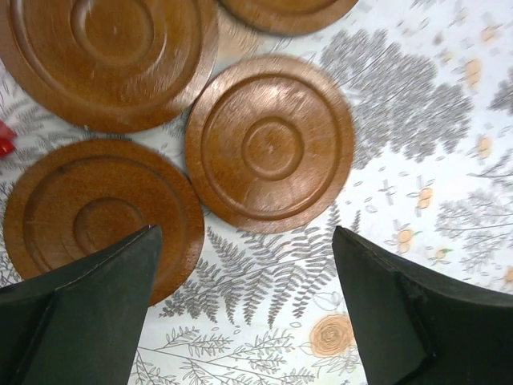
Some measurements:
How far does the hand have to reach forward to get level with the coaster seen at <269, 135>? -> approx. 7.4 centimeters
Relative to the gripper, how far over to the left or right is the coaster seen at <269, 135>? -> right 1.3 centimeters
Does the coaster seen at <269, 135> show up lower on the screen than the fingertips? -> no
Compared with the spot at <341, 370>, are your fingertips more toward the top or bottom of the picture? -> top
